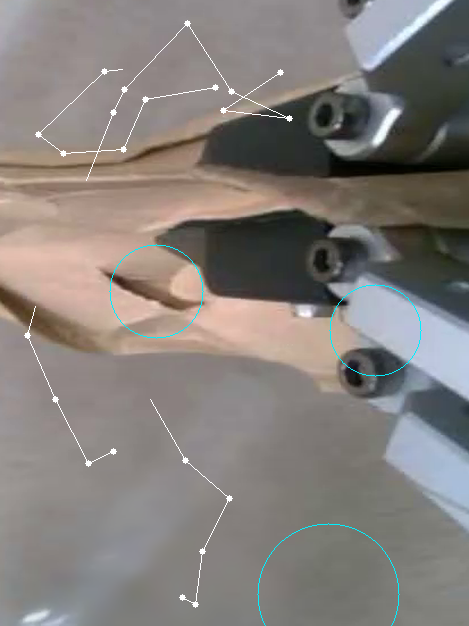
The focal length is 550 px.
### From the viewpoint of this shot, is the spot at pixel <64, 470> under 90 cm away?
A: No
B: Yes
B

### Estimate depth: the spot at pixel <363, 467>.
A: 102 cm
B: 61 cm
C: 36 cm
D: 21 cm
C

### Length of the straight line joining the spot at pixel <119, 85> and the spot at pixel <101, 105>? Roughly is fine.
2 cm

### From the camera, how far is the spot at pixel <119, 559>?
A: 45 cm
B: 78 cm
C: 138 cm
A

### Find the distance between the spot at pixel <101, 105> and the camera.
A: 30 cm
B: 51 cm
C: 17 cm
B

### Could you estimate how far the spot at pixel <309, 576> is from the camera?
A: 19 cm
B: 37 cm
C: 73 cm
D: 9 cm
B

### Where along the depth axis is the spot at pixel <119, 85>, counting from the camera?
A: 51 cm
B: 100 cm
A

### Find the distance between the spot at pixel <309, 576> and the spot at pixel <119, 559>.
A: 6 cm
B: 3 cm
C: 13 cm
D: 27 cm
C

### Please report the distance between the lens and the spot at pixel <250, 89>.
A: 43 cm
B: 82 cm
A

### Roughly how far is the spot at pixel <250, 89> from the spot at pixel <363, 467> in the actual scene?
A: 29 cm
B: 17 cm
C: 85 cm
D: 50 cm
A

